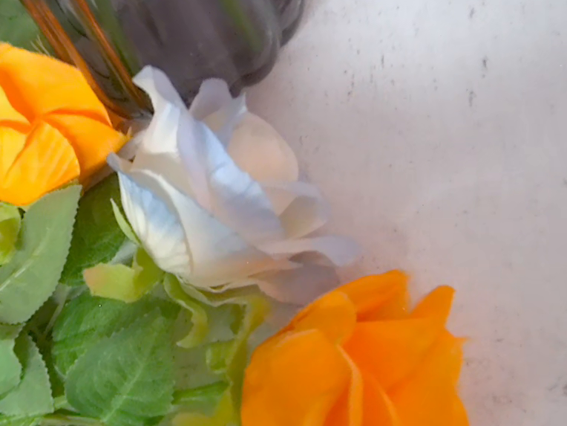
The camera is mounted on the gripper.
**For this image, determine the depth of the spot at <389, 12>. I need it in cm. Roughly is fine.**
Close to 20 centimetres.

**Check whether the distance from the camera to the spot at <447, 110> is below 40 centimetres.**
yes

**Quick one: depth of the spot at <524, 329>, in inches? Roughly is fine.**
Looks like 7 inches.

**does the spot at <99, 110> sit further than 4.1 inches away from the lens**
yes

